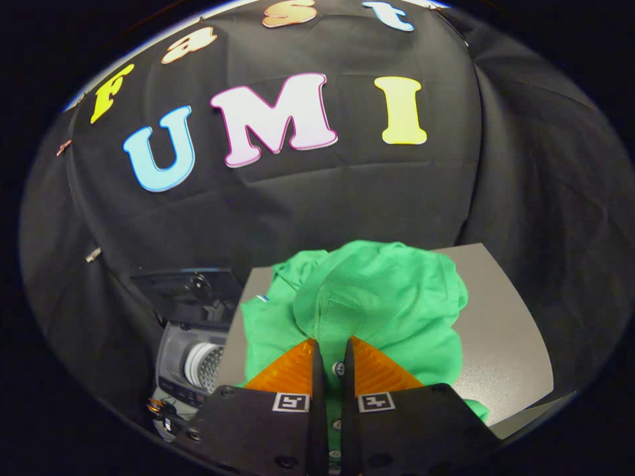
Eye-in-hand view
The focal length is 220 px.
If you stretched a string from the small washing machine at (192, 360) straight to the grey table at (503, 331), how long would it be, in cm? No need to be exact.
77 centimetres.
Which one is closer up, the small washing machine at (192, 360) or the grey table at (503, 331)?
The grey table.
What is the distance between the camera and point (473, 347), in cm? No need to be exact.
16 centimetres.
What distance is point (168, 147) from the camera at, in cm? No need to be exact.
55 centimetres.
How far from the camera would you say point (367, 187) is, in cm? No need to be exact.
72 centimetres.
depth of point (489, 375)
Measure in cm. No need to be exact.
12 centimetres.
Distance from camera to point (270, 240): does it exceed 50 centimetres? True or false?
True.
